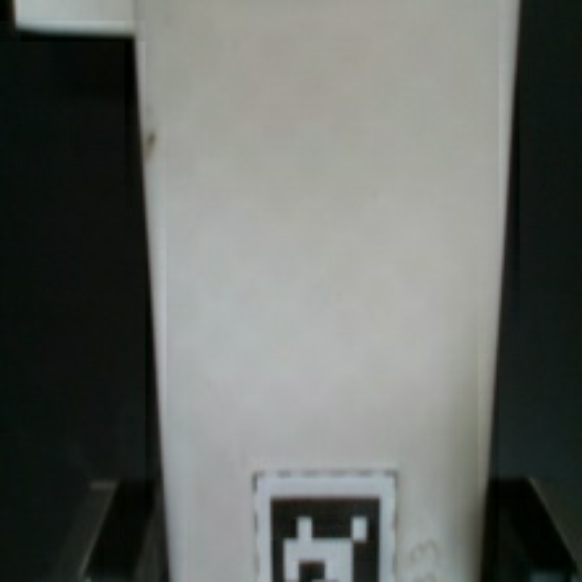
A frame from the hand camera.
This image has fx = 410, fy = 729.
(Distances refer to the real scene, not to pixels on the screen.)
Q: Give me the direct distance from point 357,289 to point 313,484. Tell me briefly.
A: About 2.1 cm.
Q: Tell me how far into the scene point 255,180 sits, measured from the camera. Tell me briefly.
A: Around 6.5 cm.
Q: In this picture, how far from the camera is point 313,484? Tell me briefly.
A: It's roughly 7.1 cm from the lens.
Q: 50 cm — is point 562,89 closer than that to the camera? Answer yes or no.
A: Yes.
Q: Estimate the distance between the camera and point 357,289. Tell me briefly.
A: Roughly 6.7 cm from the viewpoint.
Q: Figure out whether point 97,357 or point 383,336 is nearer the camera. Tell me briefly.
A: It's point 383,336.
Q: How far would I have to move to get from point 383,336 to point 255,180 in a straight line? Tell me briefly.
A: Somewhere around 2.6 cm.
Q: Determine whether point 552,388 is positioned at a distance of less than 13 cm from the camera. Answer yes or no.
A: No.
